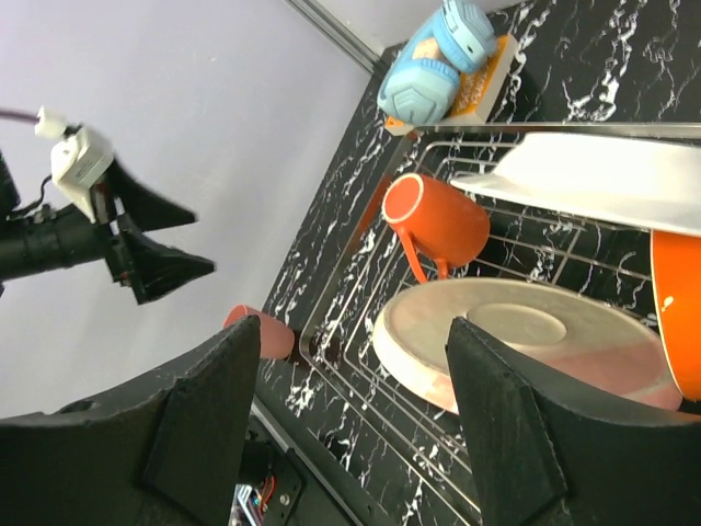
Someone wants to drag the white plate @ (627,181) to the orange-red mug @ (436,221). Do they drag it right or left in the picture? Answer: Left.
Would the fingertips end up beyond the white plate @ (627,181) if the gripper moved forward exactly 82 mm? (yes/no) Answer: No.
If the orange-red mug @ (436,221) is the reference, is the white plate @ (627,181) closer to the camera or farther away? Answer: Closer.
